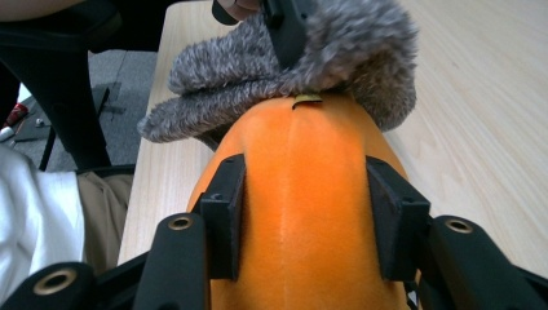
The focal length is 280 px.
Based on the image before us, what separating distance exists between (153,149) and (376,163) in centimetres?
20.9

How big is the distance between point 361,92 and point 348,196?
68mm

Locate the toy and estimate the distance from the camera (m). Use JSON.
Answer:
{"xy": [304, 207], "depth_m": 0.076}

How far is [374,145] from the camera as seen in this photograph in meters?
0.101

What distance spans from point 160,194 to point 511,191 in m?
0.272

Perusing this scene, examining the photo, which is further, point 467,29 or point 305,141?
point 467,29

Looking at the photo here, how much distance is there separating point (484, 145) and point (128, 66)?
163.2 cm

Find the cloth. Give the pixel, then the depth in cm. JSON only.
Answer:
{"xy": [272, 71], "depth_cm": 12.0}

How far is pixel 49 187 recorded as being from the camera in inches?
11.35

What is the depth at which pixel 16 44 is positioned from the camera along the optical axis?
0.293m

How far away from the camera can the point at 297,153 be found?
0.276 ft

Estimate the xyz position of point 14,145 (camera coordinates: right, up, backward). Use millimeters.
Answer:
(-1059, 44, -1142)

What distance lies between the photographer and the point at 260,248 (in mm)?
74

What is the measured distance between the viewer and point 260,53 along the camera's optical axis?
0.120m

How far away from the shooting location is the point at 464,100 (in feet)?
0.934

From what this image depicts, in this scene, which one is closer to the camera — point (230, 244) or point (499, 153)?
point (230, 244)

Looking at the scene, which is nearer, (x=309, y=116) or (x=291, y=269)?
(x=291, y=269)

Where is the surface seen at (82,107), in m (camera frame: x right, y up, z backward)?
(-0.280, 0.071, -0.407)

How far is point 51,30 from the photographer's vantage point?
0.281 meters
